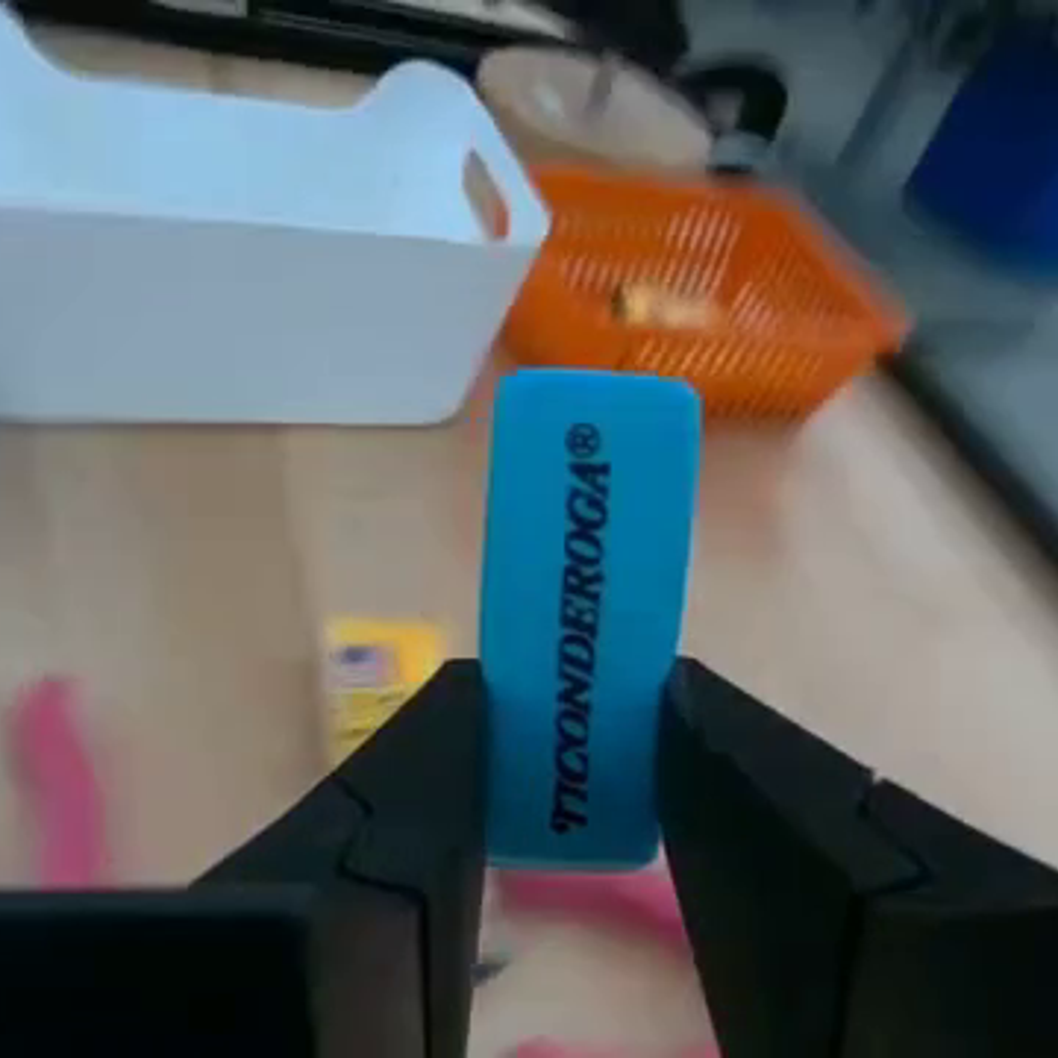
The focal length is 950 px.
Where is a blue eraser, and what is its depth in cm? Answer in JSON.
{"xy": [592, 612], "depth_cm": 9.6}
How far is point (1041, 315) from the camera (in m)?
2.777
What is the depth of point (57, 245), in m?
0.256
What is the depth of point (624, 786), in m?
0.098
